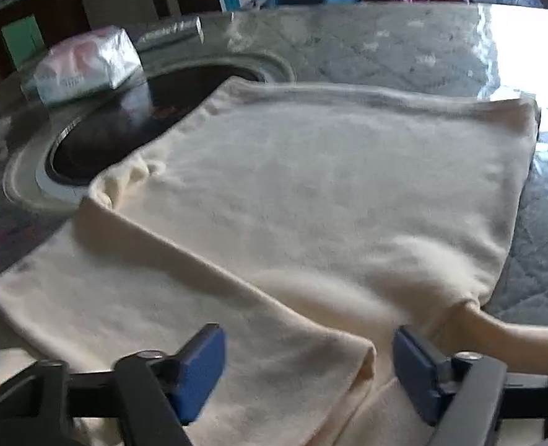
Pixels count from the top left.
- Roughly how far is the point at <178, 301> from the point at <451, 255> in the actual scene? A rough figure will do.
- approximately 14 cm
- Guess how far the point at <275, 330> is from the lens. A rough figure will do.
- approximately 20 cm
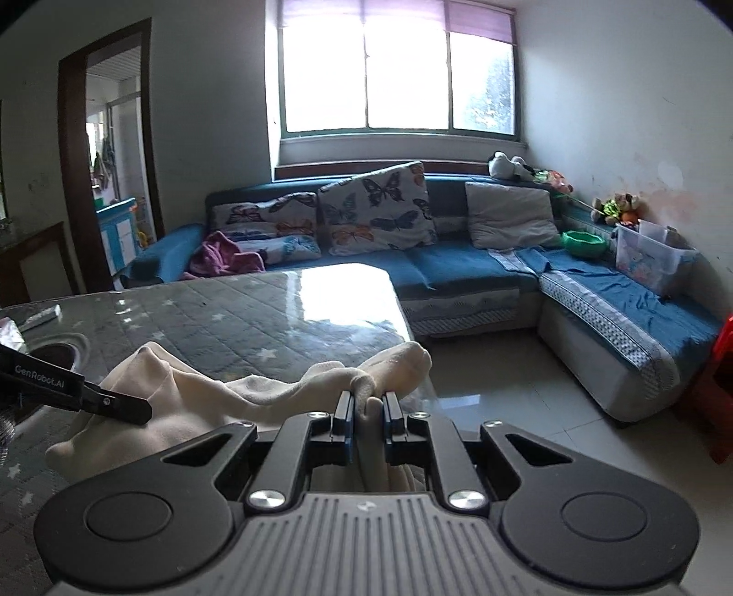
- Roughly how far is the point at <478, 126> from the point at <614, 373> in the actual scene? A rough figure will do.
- approximately 248 cm
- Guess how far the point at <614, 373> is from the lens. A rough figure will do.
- approximately 103 cm
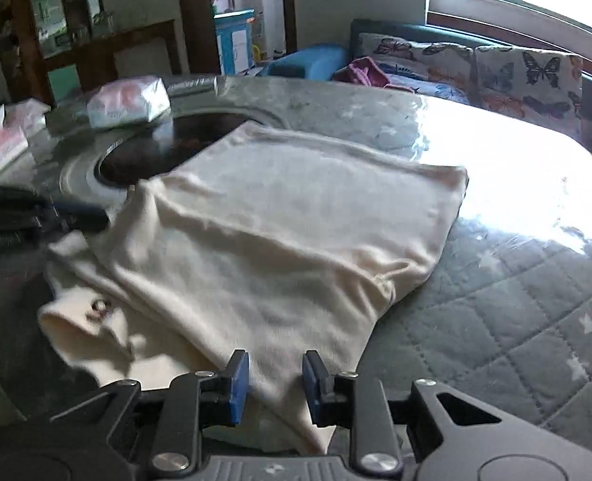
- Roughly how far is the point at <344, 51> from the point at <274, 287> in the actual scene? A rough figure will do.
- approximately 186 cm
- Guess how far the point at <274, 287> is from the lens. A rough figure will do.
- approximately 21 cm
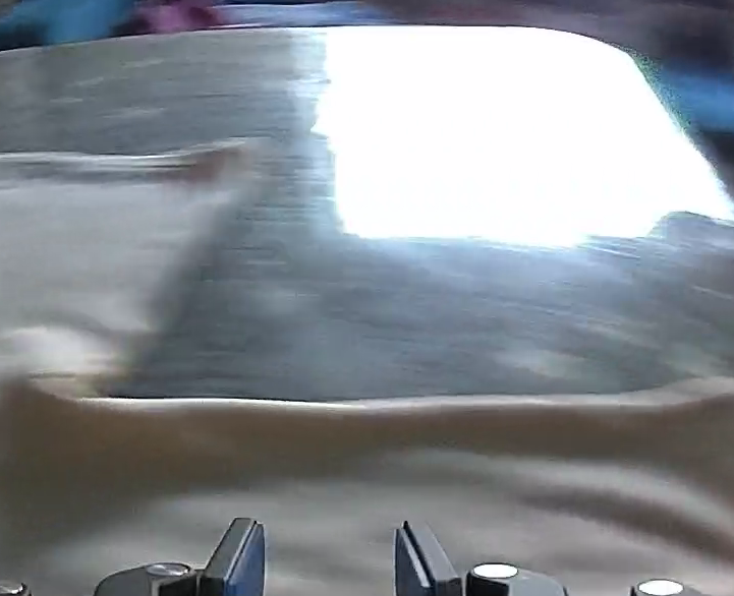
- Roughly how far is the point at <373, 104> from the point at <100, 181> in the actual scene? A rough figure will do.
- approximately 19 cm
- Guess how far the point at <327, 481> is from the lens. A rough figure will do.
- approximately 21 cm
